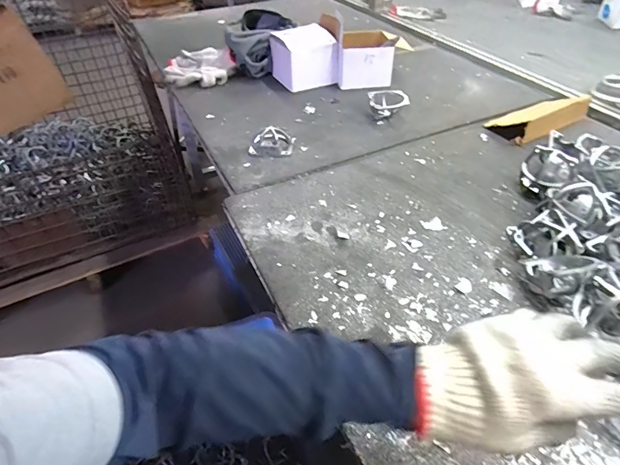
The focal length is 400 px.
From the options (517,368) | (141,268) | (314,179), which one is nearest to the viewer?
(517,368)

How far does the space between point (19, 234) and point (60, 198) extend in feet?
0.640

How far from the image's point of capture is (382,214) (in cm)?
65.4

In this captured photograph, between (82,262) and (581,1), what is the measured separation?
2070 mm

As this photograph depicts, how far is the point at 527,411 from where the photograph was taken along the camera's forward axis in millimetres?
297

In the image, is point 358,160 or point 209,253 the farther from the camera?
point 209,253

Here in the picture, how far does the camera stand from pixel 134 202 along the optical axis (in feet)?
4.518

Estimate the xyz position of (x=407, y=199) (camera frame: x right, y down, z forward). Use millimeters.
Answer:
(164, -56, 680)

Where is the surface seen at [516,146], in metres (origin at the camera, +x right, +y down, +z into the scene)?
(0.406, -0.170, 0.792)

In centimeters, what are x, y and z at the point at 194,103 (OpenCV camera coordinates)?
(-28.0, -31.5, 98.1)

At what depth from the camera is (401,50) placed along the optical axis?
1.099m

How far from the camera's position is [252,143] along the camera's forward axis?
793 mm

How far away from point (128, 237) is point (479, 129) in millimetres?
1191

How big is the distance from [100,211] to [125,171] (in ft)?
0.519

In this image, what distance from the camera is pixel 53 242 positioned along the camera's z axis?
130.7 cm

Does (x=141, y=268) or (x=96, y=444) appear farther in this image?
(x=141, y=268)

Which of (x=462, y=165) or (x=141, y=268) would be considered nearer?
(x=462, y=165)

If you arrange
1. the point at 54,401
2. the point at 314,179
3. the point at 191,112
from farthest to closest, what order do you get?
the point at 191,112, the point at 314,179, the point at 54,401

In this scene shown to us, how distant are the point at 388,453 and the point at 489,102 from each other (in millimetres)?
816

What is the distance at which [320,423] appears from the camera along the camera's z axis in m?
0.317

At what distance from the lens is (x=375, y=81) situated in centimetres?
99.5

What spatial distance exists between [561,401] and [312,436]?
0.616 ft

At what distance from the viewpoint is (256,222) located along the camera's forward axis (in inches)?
25.30
